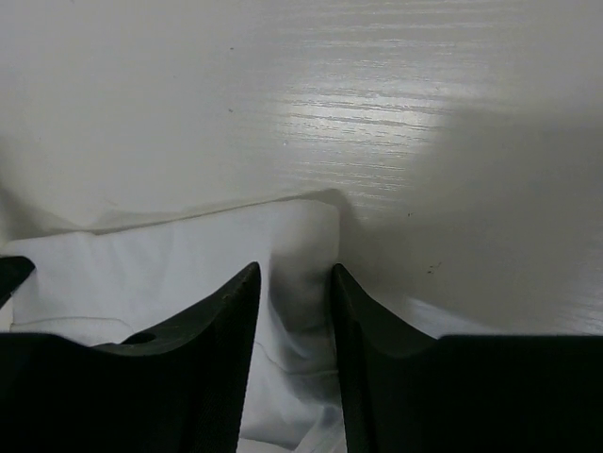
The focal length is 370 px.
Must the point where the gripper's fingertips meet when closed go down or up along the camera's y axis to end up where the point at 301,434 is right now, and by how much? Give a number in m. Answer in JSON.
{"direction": "down", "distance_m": 0.089}

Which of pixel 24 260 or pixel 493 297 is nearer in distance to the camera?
pixel 493 297

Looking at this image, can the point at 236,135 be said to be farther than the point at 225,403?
Yes

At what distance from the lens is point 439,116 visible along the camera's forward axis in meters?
0.117

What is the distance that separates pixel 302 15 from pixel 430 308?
11.7cm

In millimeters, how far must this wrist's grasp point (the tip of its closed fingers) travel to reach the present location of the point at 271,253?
16

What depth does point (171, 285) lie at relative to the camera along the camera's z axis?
21.3 centimetres

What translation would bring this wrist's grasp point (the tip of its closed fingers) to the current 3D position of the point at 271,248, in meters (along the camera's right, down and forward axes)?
(-0.010, -0.008, 0.010)

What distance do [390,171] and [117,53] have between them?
0.494 ft

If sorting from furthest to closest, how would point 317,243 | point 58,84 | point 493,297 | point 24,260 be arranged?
point 24,260 > point 58,84 > point 317,243 > point 493,297

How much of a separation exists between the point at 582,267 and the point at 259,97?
0.127m

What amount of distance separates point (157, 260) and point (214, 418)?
0.481 feet

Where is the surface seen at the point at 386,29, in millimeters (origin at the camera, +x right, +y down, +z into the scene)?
(25, -61, 116)

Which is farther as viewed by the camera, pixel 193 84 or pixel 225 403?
pixel 193 84

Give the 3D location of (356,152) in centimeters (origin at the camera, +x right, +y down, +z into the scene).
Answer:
(1.7, -2.6, 13.6)

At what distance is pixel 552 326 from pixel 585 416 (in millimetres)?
110

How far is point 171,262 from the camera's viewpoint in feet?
0.678

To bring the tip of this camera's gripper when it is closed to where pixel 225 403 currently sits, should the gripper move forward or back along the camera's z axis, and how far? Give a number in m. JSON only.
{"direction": "back", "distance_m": 0.055}

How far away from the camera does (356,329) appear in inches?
3.36

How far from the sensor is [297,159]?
15.0cm

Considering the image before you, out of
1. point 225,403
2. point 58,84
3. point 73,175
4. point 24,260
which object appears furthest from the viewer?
point 24,260

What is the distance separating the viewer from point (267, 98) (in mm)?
148

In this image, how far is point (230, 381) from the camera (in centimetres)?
9.9

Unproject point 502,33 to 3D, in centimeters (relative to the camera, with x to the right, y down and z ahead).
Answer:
(5.4, -5.3, 10.1)

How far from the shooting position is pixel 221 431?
9.0cm

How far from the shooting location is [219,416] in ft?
0.287

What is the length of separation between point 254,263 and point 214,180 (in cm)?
5.2
